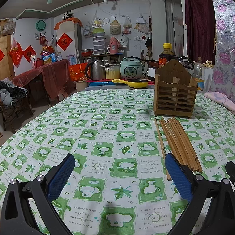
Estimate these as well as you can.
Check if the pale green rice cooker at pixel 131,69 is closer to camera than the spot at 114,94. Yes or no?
No.
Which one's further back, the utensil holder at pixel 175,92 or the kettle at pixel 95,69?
kettle
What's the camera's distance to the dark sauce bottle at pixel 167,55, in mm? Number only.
334
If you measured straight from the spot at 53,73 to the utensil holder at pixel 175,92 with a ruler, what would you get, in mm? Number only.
1829
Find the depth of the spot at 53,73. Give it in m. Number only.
1.503
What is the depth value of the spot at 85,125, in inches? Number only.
12.3
